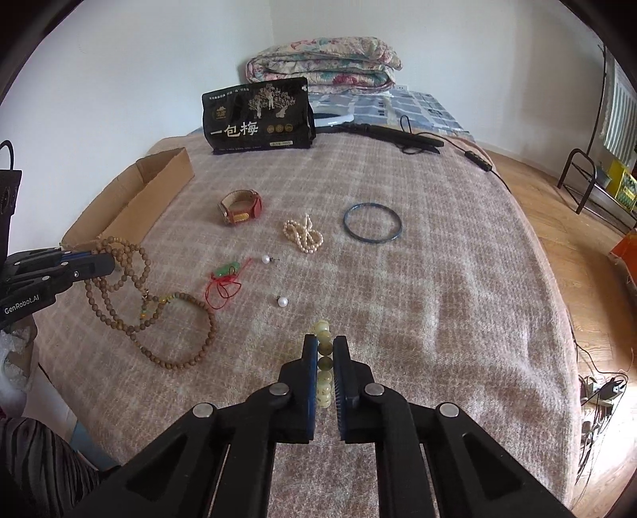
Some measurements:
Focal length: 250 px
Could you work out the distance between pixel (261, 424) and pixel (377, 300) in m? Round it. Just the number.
0.17
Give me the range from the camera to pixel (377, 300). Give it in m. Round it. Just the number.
0.22
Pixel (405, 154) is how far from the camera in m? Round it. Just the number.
0.41
